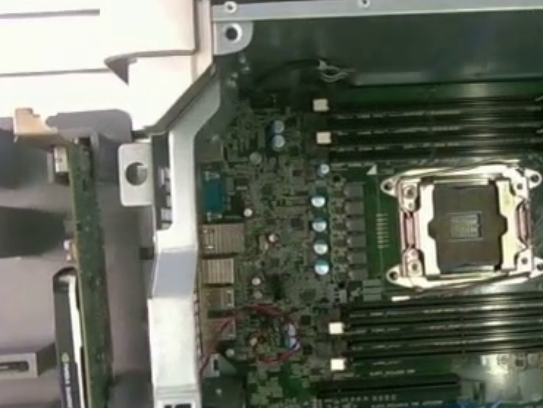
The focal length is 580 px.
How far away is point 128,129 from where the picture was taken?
1.255 ft

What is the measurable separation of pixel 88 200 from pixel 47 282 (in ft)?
0.280

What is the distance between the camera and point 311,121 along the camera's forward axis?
358mm

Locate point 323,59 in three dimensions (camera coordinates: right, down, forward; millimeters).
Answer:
(26, -72, 288)

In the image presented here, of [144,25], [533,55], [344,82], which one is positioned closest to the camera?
[144,25]

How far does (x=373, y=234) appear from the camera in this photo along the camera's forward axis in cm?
36.1

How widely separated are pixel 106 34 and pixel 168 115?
1.47 inches

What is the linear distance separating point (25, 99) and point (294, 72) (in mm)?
188

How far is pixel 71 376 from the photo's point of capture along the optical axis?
299 mm

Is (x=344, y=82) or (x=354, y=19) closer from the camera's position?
(x=354, y=19)

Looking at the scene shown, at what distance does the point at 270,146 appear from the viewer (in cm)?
36.4

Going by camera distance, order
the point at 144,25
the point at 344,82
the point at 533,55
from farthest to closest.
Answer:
the point at 344,82, the point at 533,55, the point at 144,25

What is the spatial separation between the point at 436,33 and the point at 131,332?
0.258 m

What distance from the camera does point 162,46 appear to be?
21.6 cm

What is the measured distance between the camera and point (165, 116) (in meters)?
0.220

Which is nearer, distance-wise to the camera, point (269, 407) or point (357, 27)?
point (357, 27)

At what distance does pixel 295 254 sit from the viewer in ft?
1.184

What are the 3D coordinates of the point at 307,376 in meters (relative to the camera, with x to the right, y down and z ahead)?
(0.022, 0.107, 0.356)

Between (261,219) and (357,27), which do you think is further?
(261,219)

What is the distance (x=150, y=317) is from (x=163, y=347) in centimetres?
1.2

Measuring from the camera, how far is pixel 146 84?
0.718 ft

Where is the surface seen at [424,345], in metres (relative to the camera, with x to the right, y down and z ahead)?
(0.096, 0.089, 0.355)

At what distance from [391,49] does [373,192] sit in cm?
11.1
